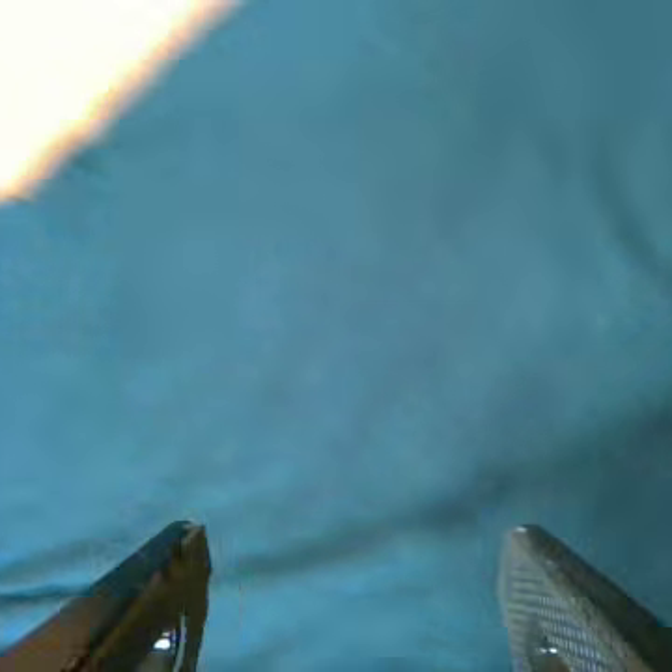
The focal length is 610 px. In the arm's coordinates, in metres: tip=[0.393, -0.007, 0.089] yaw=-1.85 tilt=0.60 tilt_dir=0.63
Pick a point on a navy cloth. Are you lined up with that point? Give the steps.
Navy cloth: at (476, 271)
Going straight down, the gripper lands at: (512, 429)
Gap right in the picture ≈ -0.013 m
Gap up in the picture ≈ 0.047 m
Picture right, in the arm's axes = (cos(yaw), sin(yaw)) = (cos(-1.85), sin(-1.85)) = (-0.276, -0.961)
Picture up, in the arm's axes = (-sin(yaw), cos(yaw)) = (0.961, -0.276)
Move = gap right * picture right + gap up * picture up = -0.013 * (-0.276, -0.961) + 0.047 * (0.961, -0.276) = (0.049, 0.000) m
New position = tip + move = (0.393, -0.007) + (0.049, 0.000) = (0.442, -0.007) m
Length of the move = sqrt(0.049^2 + 0.000^2) = 0.049 m
Lined up (within 0.02 m)? 0.049 >= 0.02, so no
